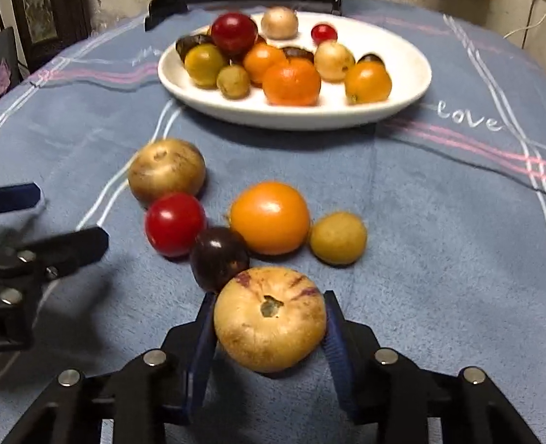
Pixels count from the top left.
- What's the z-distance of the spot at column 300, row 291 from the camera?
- Approximately 10.4 centimeters.
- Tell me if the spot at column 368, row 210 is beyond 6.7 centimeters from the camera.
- Yes.
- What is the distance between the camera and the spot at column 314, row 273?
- The depth is 14.3 centimeters.
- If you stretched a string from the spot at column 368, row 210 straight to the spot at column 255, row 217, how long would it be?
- ~6.9 centimeters
